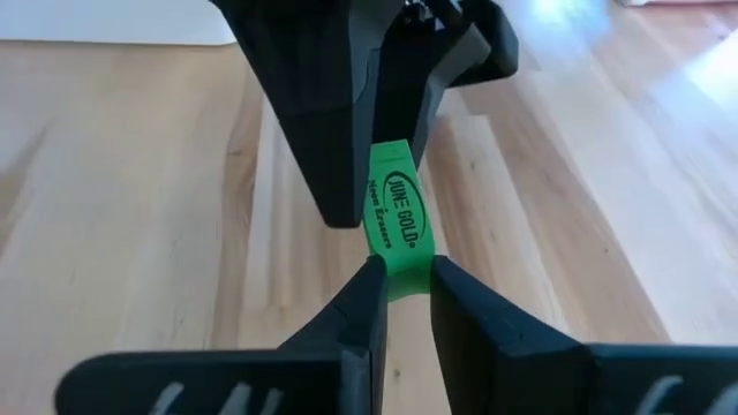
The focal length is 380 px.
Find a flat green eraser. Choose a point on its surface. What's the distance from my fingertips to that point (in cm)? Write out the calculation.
Where the fingertips would meet: at (412, 271), depth ≈ 10.9 cm
Flat green eraser: at (397, 208), depth ≈ 11.0 cm
Forward = object depth − fingertip depth = 11.0 − 10.9 = 0.1 cm
Right of the fingertips ≈ -0.4 cm
Down from the fingertips ≈ -1.8 cm
Straight-line distance = √(forward² + right² + down²) = √(0.1² + (-0.4)² + (-1.8)²) = 1.8 cm
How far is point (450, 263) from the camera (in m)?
0.101
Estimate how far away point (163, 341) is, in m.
0.136
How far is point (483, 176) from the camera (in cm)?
20.0
